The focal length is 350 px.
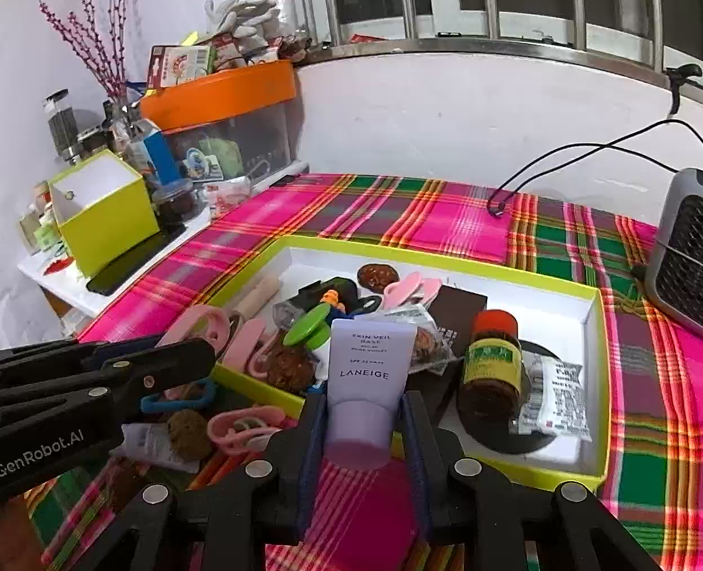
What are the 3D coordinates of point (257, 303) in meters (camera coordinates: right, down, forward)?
(-0.078, 0.014, 0.283)

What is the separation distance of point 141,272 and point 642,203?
77.7 centimetres

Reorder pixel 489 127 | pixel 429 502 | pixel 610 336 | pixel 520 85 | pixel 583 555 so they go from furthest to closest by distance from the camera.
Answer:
pixel 489 127 > pixel 520 85 > pixel 610 336 > pixel 429 502 > pixel 583 555

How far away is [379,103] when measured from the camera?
56.6 centimetres

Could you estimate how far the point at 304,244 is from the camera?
0.323m

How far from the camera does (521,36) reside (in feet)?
1.354

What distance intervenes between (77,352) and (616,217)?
554mm

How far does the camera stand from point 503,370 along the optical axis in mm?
150

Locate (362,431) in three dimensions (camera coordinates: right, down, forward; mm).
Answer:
(3, 46, 104)

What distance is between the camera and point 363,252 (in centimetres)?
29.6

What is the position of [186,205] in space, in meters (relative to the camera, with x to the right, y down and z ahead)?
(-0.265, -0.131, 0.507)

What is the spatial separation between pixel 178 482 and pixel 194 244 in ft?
1.068

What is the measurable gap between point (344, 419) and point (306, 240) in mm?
232

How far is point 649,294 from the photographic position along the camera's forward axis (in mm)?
228

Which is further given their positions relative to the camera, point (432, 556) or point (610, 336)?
point (610, 336)

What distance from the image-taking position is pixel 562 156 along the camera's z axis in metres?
0.465

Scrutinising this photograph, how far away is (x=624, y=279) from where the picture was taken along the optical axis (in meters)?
0.264

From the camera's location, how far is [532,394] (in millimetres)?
151

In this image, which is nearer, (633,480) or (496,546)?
(496,546)

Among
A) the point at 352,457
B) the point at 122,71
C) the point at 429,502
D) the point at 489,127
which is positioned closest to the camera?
the point at 429,502

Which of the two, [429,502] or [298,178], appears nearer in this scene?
[429,502]

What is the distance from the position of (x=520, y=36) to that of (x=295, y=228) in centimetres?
48.2

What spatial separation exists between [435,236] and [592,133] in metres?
0.358
